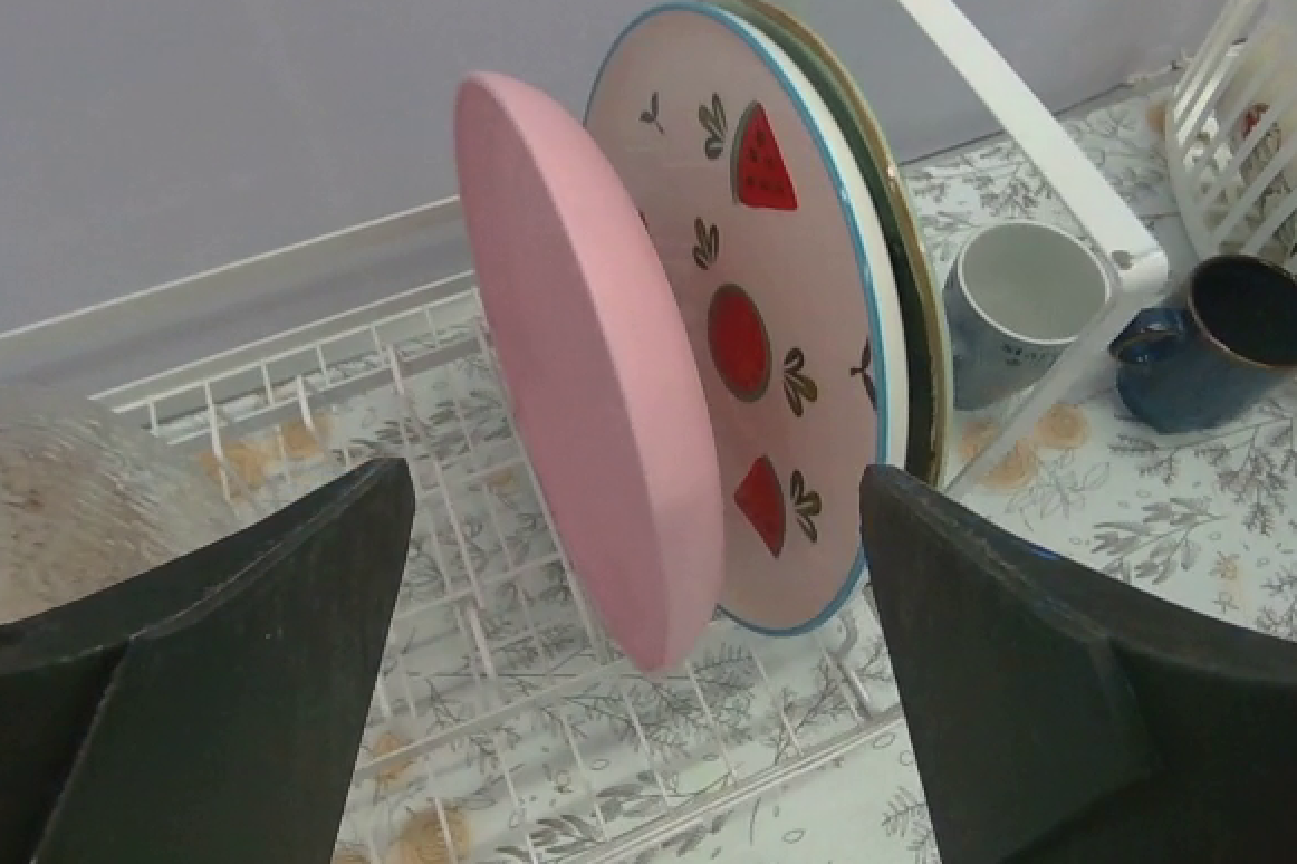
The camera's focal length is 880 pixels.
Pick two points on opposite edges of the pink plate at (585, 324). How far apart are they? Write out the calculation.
True span ≈ 15.8 cm
Edge pixels: (515, 82), (683, 656)
Span in the image = √((683 - 515)² + (656 - 82)²) = 598 px
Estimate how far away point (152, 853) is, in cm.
7.4
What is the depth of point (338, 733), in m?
0.116
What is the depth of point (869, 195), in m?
0.206
